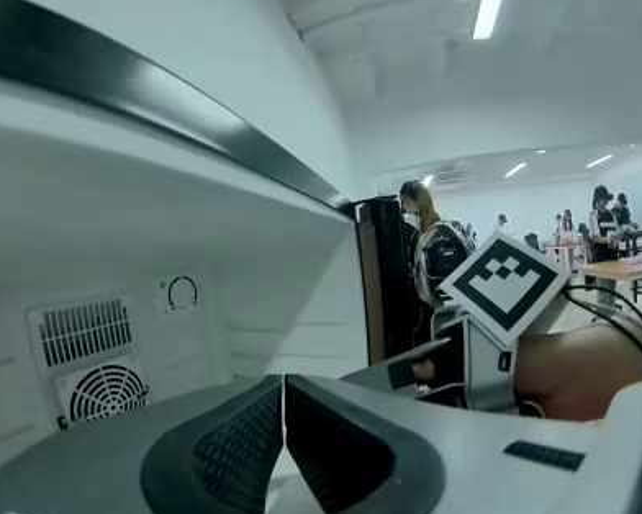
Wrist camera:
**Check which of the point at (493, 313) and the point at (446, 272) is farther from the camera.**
The point at (446, 272).

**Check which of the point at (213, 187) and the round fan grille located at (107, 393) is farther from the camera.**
The round fan grille located at (107, 393).

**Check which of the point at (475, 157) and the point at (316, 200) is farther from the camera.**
The point at (475, 157).

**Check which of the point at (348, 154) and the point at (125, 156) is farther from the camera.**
The point at (348, 154).

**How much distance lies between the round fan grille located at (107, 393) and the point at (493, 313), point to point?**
0.317 meters.

